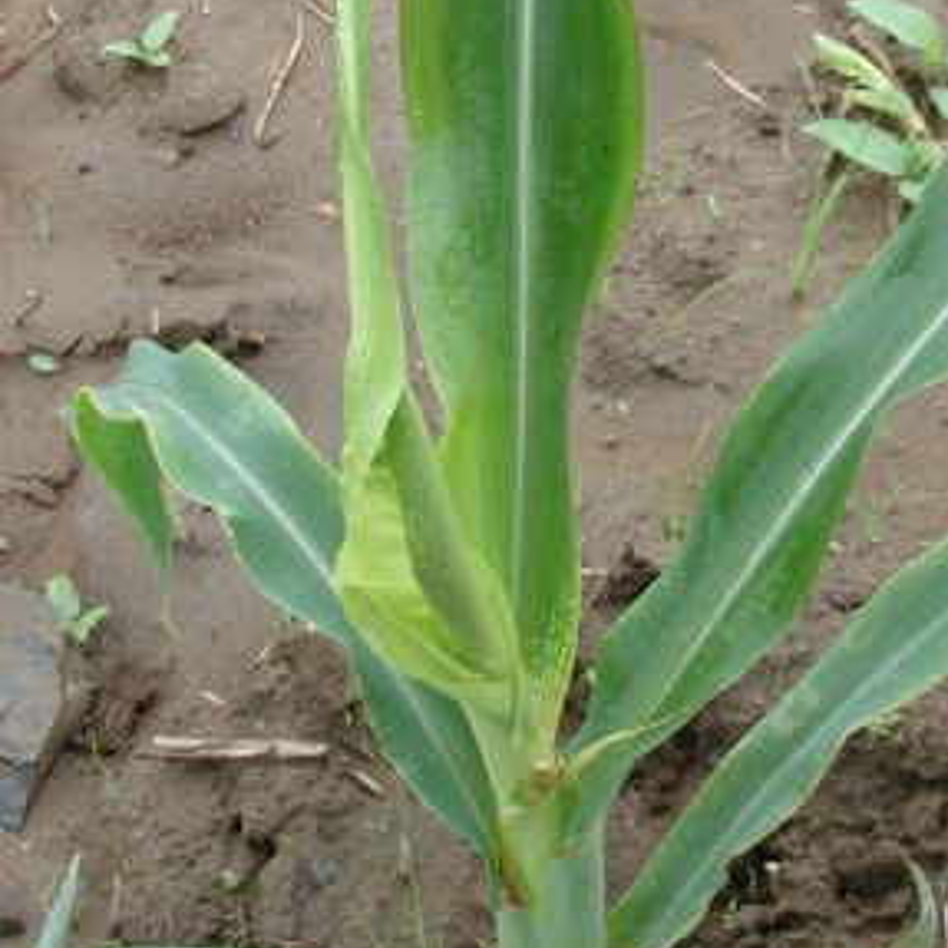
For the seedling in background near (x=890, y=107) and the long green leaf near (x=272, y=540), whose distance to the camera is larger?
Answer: seedling in background
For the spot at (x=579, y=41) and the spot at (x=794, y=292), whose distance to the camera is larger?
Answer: spot at (x=794, y=292)
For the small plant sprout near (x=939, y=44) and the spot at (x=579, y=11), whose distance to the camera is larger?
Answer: small plant sprout near (x=939, y=44)
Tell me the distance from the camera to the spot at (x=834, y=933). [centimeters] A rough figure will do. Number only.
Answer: 71
